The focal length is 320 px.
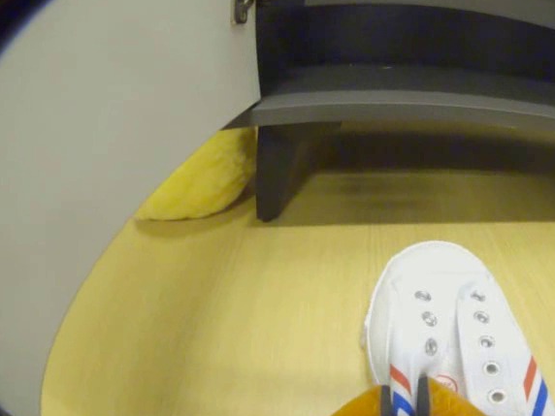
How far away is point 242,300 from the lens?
250 mm

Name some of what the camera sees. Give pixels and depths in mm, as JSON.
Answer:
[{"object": "shoe cabinet", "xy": [461, 28], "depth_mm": 318}, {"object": "wooden floor", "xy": [218, 319], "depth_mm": 240}, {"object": "white shoe", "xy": [451, 338], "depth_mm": 129}]

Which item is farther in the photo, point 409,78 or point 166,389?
point 409,78

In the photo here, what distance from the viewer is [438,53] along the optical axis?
1.164 ft

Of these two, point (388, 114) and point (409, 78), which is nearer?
point (388, 114)

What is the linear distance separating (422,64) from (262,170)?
280 millimetres

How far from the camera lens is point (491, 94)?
0.210 m

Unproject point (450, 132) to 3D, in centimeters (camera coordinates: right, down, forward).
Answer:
(26.0, -14.3, 42.0)

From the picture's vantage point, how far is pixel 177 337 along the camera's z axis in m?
0.234

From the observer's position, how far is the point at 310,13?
0.361 meters

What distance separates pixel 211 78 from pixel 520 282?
284 mm

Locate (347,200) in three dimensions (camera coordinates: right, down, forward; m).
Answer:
(0.074, -0.010, 0.325)

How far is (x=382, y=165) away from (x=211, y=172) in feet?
0.680

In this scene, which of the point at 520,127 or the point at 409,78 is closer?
the point at 520,127

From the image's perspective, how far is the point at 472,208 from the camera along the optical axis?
26.9 centimetres

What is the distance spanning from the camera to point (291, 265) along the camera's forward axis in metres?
0.267

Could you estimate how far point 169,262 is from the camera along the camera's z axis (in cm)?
31.4

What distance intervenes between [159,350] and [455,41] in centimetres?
53.9
